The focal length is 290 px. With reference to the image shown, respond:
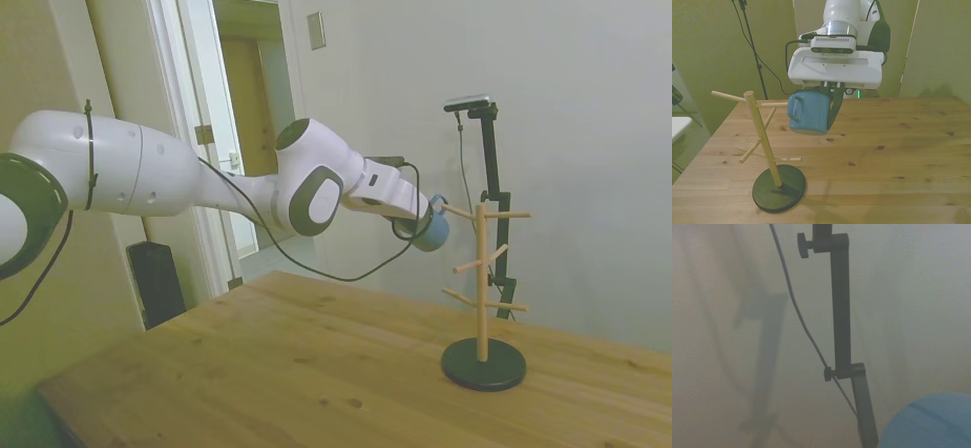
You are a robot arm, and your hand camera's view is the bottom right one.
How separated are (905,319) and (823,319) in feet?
0.640

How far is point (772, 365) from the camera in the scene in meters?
0.683

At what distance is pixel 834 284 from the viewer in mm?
442

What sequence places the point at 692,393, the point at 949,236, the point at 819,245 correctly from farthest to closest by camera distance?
1. the point at 692,393
2. the point at 949,236
3. the point at 819,245

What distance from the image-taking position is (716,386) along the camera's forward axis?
699mm

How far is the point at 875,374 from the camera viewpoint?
0.769 meters

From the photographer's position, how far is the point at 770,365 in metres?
0.683

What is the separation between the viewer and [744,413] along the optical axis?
0.779 meters

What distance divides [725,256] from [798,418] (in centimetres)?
50.7

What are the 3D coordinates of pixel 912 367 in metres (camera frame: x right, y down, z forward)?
(0.246, 0.079, 0.772)

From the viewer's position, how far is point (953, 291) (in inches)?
24.98

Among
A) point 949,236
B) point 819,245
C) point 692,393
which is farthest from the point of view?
point 692,393

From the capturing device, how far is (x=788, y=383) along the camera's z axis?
73.1 cm

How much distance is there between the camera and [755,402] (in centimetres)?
75.8

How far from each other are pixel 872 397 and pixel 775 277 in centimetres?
47.1

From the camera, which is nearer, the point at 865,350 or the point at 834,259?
the point at 834,259

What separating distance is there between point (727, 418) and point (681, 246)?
1.567ft

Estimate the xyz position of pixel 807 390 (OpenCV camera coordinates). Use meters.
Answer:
(-0.034, 0.142, 0.760)

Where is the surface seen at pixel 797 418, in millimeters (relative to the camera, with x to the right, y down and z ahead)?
(-67, 233, 828)

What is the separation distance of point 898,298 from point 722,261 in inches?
14.25

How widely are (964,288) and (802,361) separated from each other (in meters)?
0.397

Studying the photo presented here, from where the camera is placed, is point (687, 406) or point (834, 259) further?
point (687, 406)

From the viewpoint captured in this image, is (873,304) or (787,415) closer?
(873,304)
